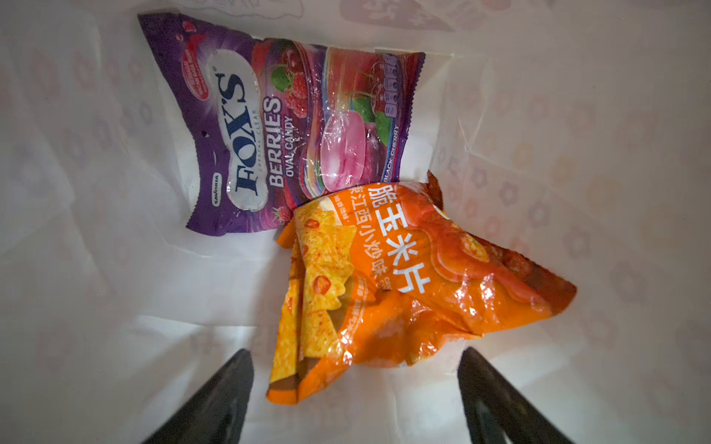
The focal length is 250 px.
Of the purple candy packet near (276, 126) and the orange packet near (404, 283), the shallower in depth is the orange packet.
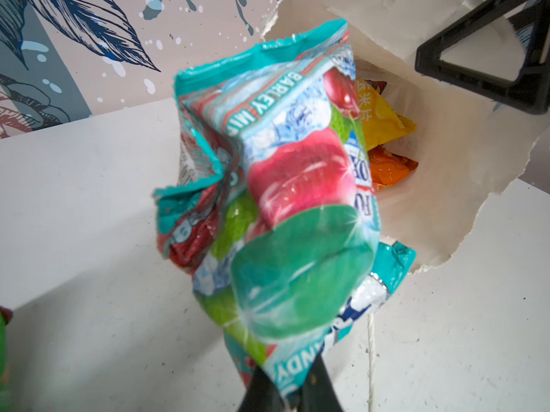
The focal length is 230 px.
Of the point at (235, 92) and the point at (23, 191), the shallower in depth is the point at (235, 92).
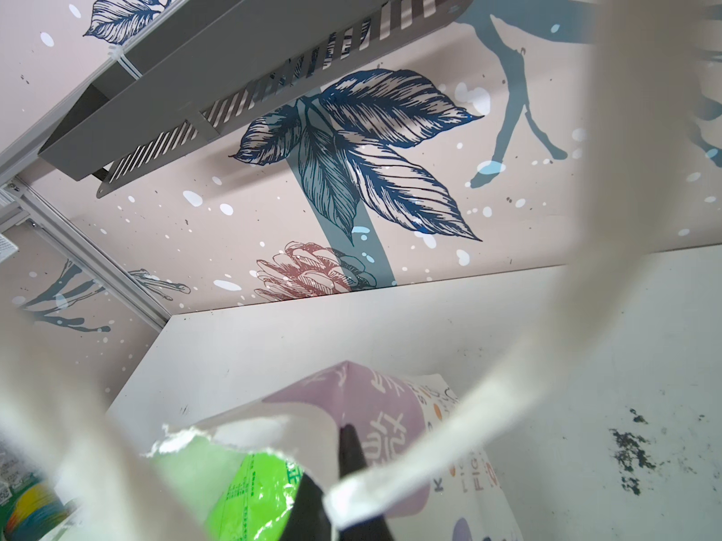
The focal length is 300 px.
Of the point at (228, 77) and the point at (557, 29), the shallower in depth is the point at (228, 77).
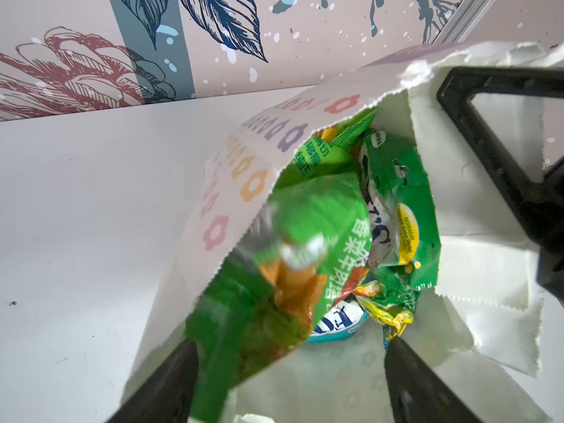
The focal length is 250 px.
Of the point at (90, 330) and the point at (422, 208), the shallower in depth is the point at (422, 208).
